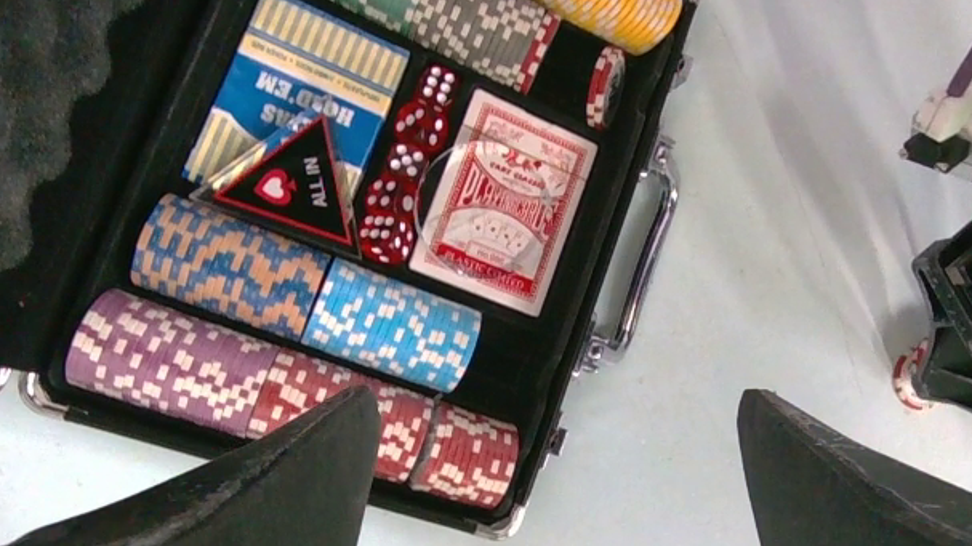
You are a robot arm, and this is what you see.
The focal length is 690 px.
The span of the red-and-white chip at (474, 442) from edge to edge is 3.8 cm.
From where the picture was taken, the red-and-white chip at (474, 442) is about 29.8 cm away.
The estimated depth of the silver handle at (606, 346) from the camera is 34.2 cm.
